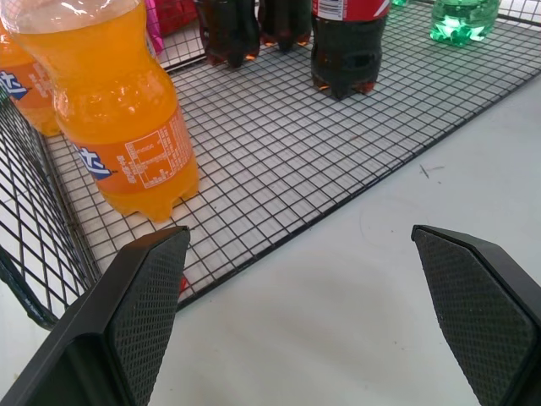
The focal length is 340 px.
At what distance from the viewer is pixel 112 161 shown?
0.17 m

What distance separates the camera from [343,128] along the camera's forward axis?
26.2 cm

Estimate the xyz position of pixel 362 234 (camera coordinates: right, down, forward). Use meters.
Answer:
(0.054, 0.018, 0.195)

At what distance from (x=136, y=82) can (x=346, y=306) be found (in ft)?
0.50

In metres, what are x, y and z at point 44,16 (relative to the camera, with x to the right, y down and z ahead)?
(-0.090, -0.075, 0.129)

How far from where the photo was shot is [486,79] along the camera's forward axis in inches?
11.60

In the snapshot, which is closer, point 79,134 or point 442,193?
point 79,134

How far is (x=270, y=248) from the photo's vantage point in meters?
0.19

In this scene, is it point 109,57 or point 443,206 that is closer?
point 109,57

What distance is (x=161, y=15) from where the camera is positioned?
378mm

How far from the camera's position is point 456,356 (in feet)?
0.27

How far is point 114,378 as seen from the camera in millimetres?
62

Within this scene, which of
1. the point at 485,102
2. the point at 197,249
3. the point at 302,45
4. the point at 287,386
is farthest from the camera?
the point at 302,45

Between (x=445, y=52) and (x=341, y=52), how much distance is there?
0.15m

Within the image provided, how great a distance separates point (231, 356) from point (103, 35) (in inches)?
6.01

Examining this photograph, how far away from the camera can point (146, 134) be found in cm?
17.0

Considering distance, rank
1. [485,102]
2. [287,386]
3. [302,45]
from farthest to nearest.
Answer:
1. [302,45]
2. [485,102]
3. [287,386]

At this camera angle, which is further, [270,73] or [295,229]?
[270,73]

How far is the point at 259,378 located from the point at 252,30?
0.29m

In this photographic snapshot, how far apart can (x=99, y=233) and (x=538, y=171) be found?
0.29m

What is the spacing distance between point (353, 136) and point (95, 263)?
198 millimetres

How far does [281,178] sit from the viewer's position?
0.23m

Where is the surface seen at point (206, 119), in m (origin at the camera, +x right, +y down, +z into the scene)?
(-0.055, -0.074, 0.288)
